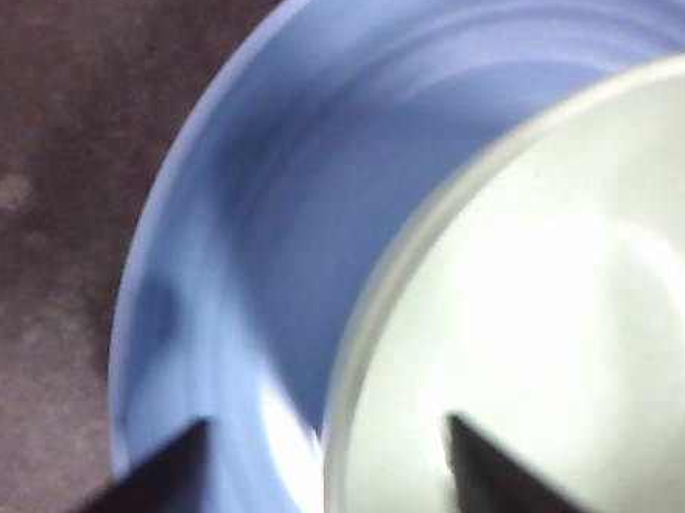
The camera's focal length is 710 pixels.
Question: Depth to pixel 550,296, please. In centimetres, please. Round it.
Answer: That's 16cm.

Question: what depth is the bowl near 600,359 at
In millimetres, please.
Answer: Maybe 168mm.

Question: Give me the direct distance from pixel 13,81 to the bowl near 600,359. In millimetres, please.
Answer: Roughly 144mm.

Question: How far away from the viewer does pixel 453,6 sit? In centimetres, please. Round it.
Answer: 15cm or so.

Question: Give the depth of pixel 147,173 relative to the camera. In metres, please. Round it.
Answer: That's 0.15m.

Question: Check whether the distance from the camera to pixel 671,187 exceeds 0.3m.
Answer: no

